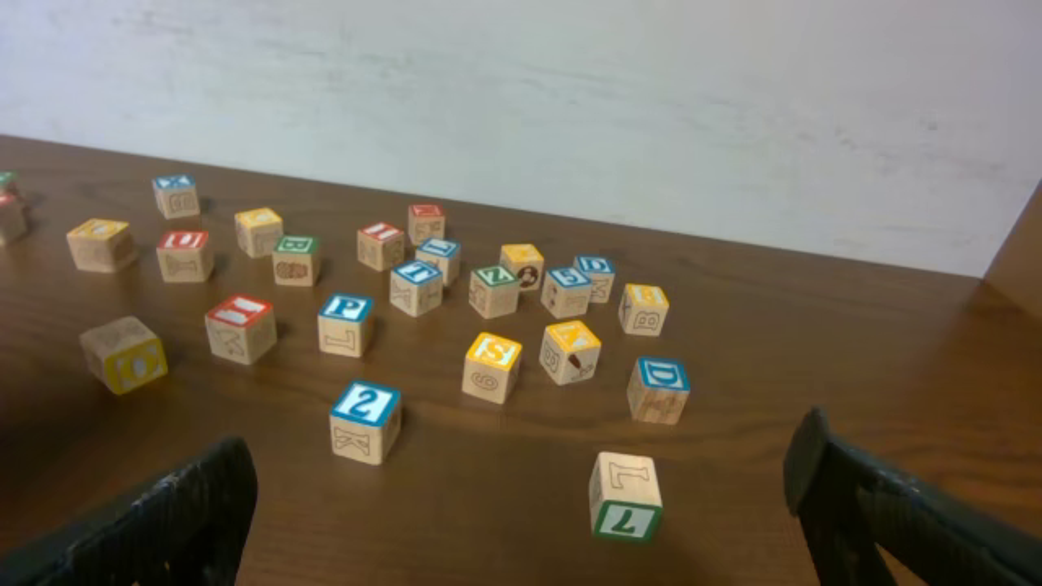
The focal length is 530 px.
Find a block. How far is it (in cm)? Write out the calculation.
Pixel: (121, 344)
Endpoints: (112, 323), (137, 387)
Size in the image = sqrt((137 - 112)^2 + (387 - 323)^2) = 69 px
Real size: about 4.1 cm
Distance = focal length * real size / size in the image = 530 * 4.1 / 69 = 31.5 cm
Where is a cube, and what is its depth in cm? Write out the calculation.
Pixel: (624, 479)
Endpoints: (625, 454), (625, 539)
Size in the image = 539 - 454 = 85 px
Real size: about 4.2 cm
Distance = focal length * real size / size in the image = 530 * 4.2 / 85 = 26.2 cm
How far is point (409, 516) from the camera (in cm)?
26.7
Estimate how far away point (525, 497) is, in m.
0.287
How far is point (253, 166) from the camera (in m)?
0.612
